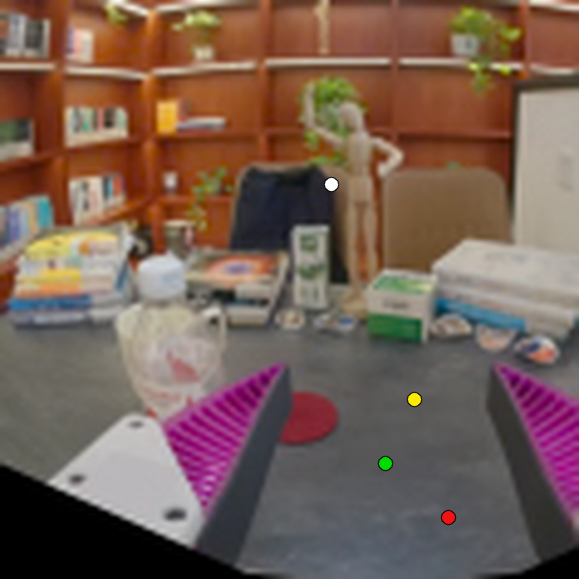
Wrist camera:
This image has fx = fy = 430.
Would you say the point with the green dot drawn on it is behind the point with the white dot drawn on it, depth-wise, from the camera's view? no
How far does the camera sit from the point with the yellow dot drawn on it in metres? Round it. roughly 0.47 m
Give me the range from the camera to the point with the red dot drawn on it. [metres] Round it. roughly 0.31 m
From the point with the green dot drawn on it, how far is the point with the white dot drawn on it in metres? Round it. roughly 0.94 m
